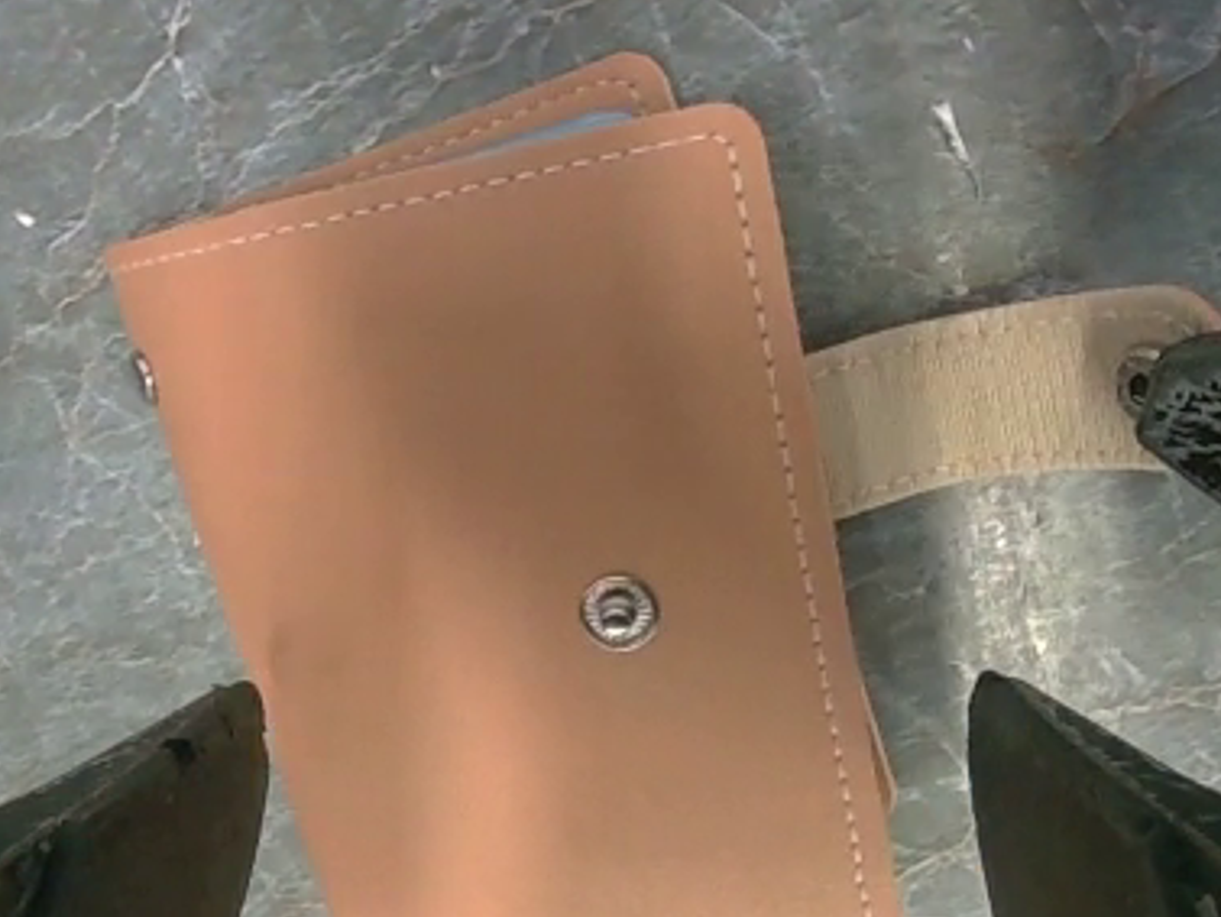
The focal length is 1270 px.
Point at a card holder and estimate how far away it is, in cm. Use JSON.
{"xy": [487, 406], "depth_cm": 14.0}
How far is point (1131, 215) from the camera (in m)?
0.15
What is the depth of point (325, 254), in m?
0.14
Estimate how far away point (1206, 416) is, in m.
0.13
